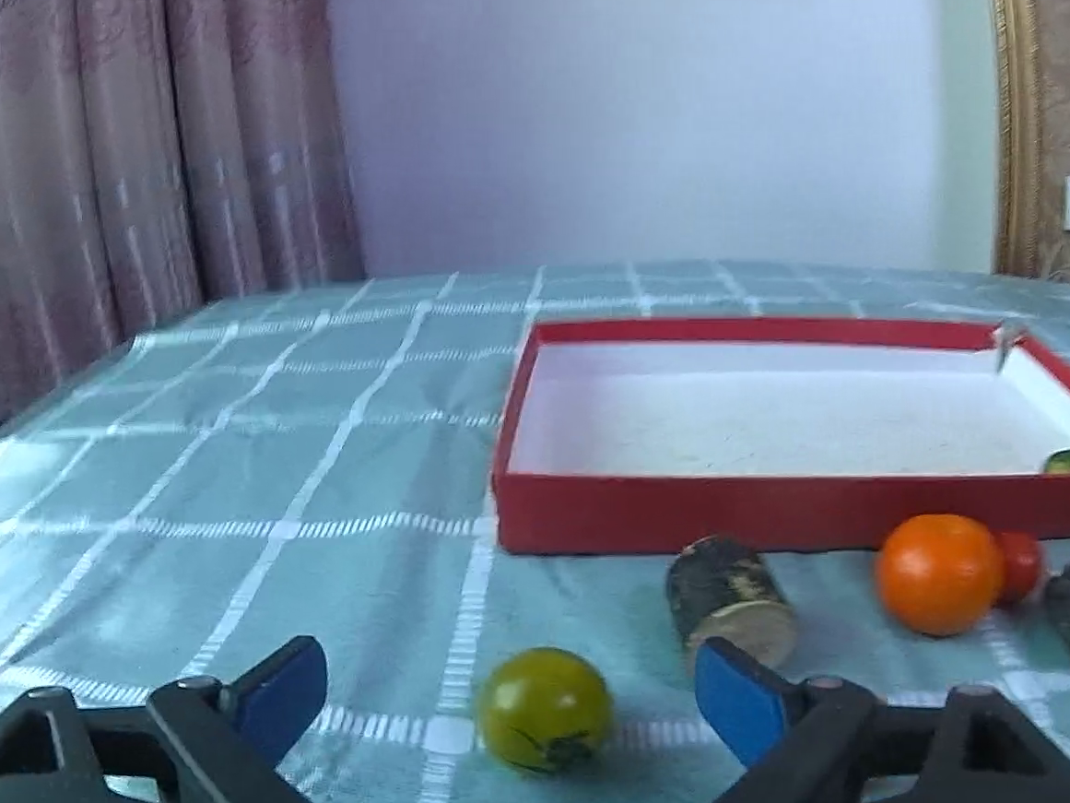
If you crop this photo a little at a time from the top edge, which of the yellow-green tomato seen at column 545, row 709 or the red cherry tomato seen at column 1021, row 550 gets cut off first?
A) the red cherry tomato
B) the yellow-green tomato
A
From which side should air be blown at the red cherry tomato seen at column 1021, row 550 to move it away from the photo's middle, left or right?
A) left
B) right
A
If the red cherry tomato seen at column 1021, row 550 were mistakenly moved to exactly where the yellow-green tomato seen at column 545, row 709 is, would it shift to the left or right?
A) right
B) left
B
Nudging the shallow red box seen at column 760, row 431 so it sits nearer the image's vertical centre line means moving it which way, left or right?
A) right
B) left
B
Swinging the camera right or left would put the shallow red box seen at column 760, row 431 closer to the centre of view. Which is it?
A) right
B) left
A
